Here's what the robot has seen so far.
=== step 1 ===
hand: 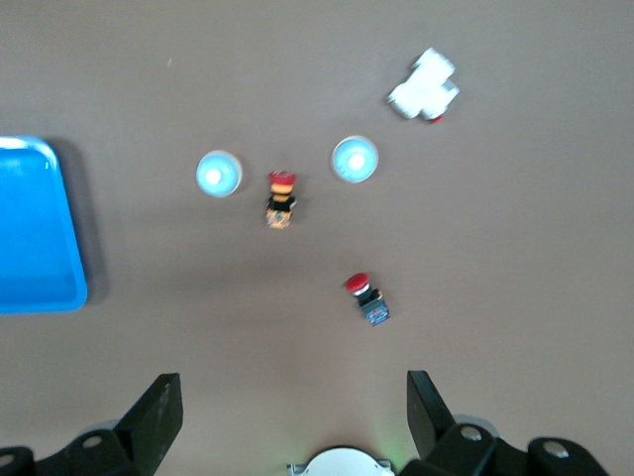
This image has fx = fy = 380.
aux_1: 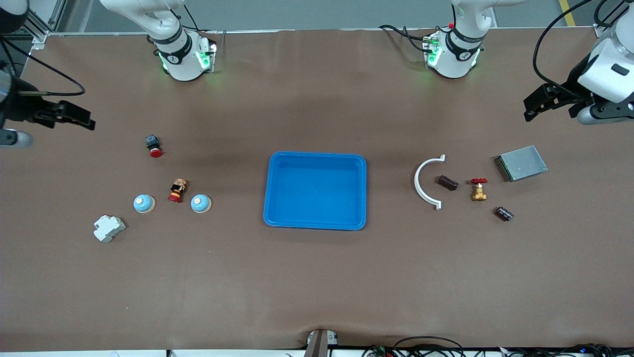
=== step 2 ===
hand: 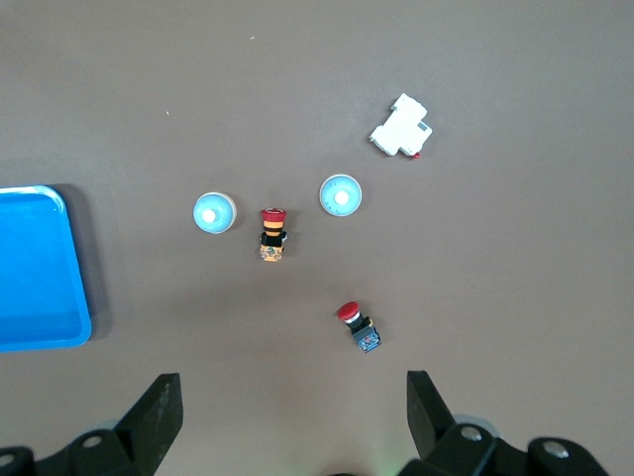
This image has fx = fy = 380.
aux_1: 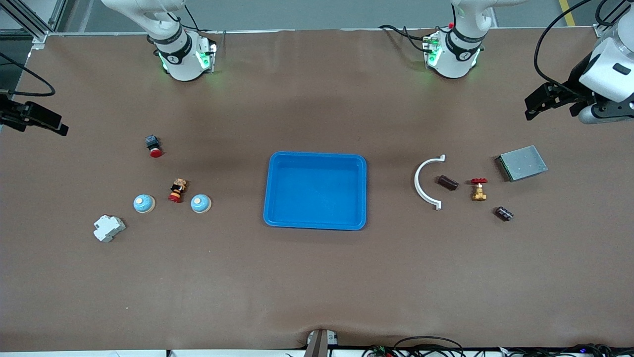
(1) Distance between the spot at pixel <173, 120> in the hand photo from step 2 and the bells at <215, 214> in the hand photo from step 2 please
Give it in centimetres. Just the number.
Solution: 15.7
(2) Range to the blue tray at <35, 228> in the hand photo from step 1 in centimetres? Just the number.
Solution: 59.0
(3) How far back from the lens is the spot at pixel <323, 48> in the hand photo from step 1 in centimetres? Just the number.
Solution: 51.6
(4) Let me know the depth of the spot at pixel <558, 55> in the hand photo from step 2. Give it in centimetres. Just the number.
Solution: 54.5
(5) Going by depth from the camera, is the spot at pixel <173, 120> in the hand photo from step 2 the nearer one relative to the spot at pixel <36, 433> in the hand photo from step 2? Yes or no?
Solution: yes
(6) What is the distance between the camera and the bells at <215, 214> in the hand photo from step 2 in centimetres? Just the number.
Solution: 56.5
